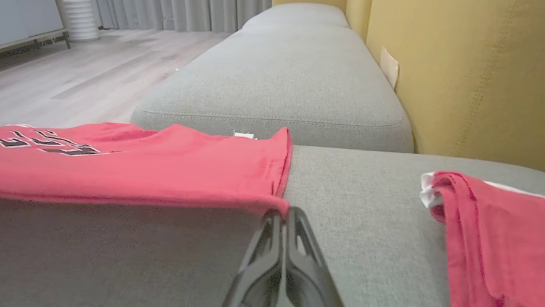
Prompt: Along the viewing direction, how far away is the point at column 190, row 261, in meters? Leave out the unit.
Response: 0.197

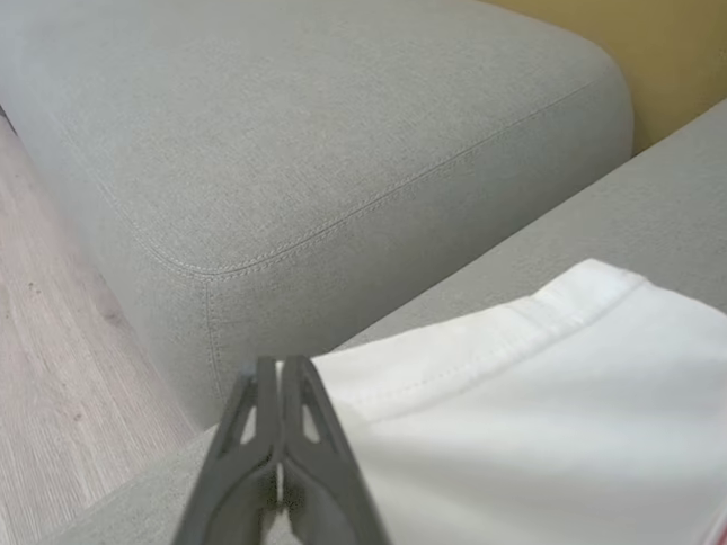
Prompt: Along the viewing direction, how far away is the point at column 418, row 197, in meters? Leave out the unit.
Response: 0.503

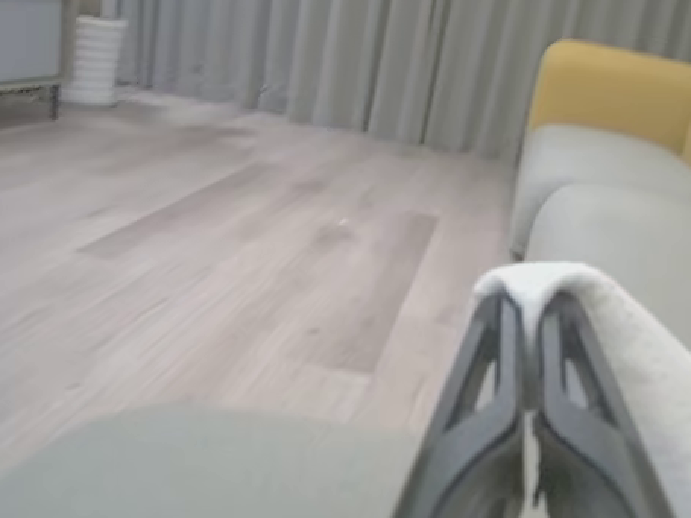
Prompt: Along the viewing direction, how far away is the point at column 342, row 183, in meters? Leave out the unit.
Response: 2.821

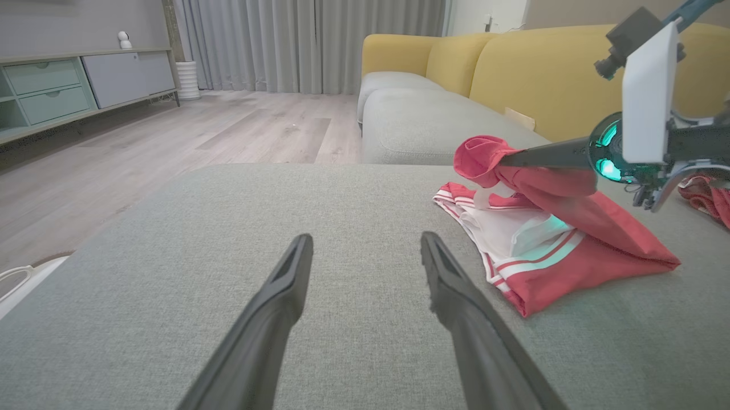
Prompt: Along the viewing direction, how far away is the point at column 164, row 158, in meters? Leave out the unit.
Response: 1.497

